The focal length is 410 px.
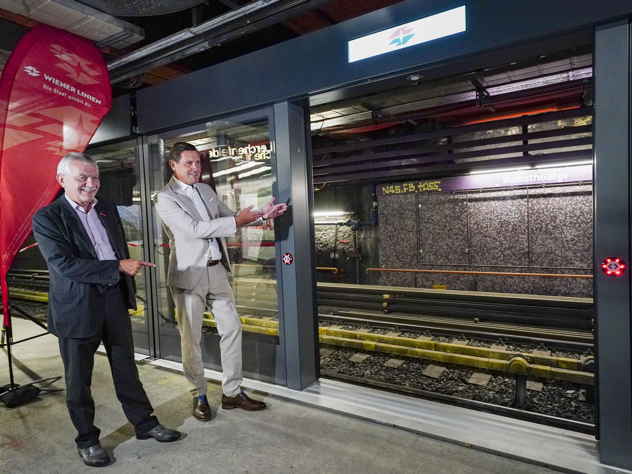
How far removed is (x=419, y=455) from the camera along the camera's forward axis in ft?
8.23

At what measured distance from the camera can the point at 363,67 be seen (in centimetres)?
295

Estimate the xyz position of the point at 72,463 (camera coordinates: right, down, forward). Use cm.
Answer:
(-153, 143, 260)

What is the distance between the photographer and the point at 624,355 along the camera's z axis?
227cm

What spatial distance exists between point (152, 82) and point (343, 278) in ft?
23.7

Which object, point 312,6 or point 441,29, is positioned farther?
point 312,6

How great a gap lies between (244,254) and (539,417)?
10.3 feet

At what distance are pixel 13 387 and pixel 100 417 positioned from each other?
1109 mm

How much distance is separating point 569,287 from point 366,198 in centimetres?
515

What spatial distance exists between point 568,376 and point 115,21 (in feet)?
18.8

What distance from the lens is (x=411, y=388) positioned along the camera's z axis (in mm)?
4523

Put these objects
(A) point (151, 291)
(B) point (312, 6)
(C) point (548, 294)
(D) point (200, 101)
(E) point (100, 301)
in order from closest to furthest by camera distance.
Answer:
(E) point (100, 301) → (B) point (312, 6) → (D) point (200, 101) → (A) point (151, 291) → (C) point (548, 294)

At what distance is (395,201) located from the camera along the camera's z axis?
10359mm

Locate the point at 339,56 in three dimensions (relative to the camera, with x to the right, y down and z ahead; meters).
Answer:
(0.17, -1.34, 3.05)

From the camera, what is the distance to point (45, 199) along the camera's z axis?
3.53 metres

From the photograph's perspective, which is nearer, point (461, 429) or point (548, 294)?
point (461, 429)

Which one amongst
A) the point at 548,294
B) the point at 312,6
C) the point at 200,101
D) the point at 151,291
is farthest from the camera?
the point at 548,294

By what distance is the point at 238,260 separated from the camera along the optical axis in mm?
4332

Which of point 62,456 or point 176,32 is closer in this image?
point 62,456

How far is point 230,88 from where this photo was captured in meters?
3.68

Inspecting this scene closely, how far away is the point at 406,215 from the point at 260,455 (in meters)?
8.24

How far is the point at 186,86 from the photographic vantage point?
3.99m

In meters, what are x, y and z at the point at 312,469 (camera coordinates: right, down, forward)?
(-0.02, 1.36, 2.41)
